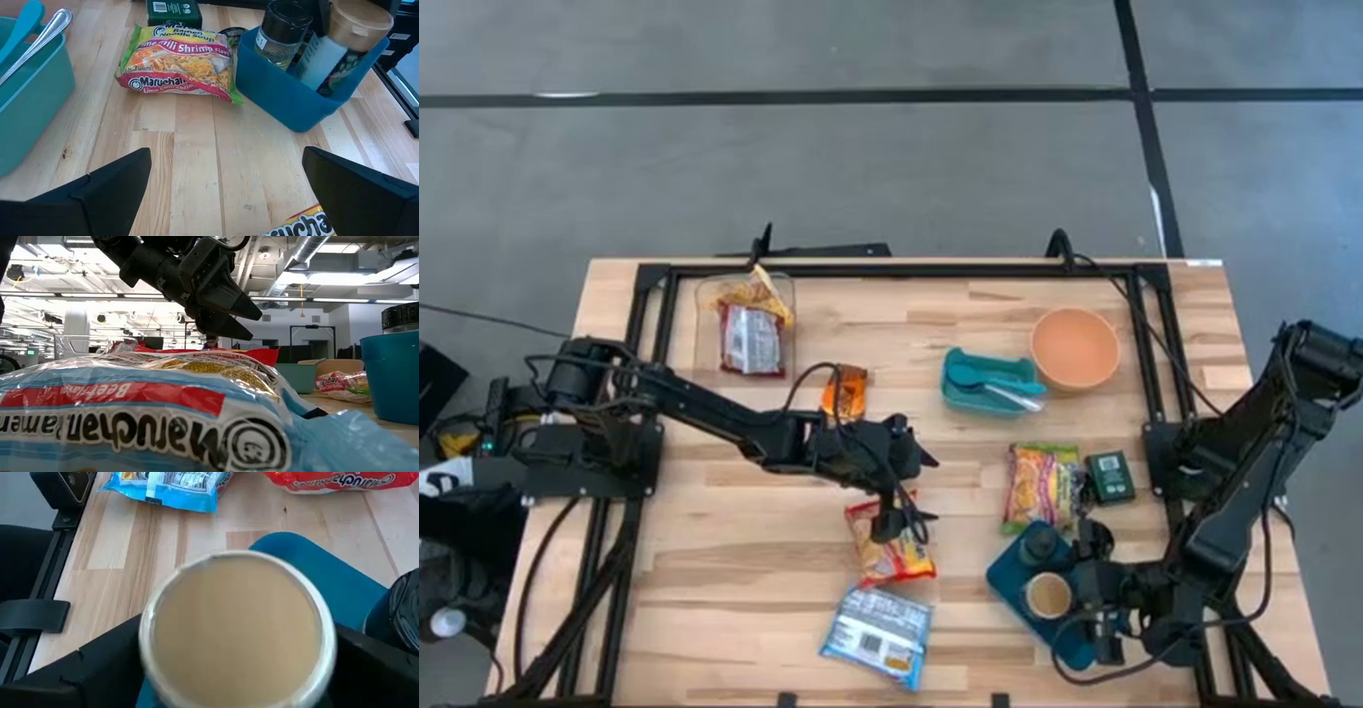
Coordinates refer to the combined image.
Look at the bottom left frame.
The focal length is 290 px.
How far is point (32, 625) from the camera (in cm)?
21.4
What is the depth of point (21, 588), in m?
0.483
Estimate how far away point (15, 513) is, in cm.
150.1
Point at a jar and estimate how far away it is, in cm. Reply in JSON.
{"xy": [238, 631], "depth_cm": 8.5}
